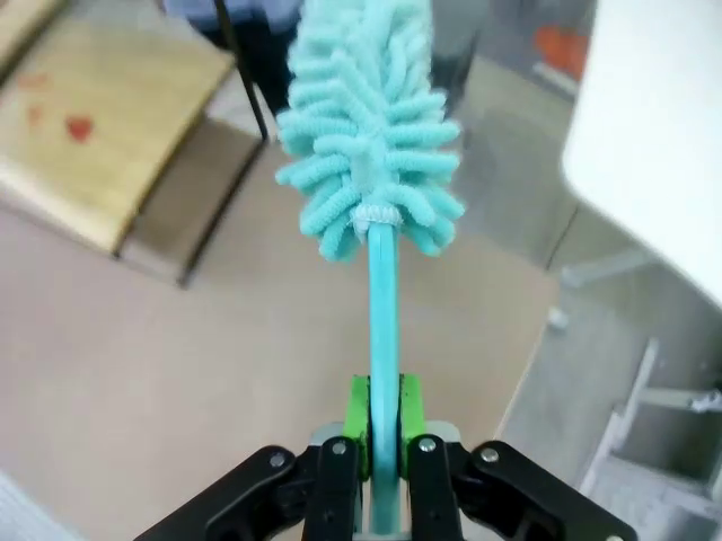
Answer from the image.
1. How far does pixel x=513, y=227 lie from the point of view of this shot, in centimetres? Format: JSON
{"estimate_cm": 137.7}
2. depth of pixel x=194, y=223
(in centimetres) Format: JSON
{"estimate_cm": 44.4}
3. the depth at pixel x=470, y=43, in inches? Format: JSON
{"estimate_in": 38.1}
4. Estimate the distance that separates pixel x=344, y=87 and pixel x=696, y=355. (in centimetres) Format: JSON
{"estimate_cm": 187.5}
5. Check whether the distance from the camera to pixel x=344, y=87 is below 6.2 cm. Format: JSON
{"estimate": false}
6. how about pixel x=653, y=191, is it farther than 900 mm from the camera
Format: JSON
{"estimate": false}
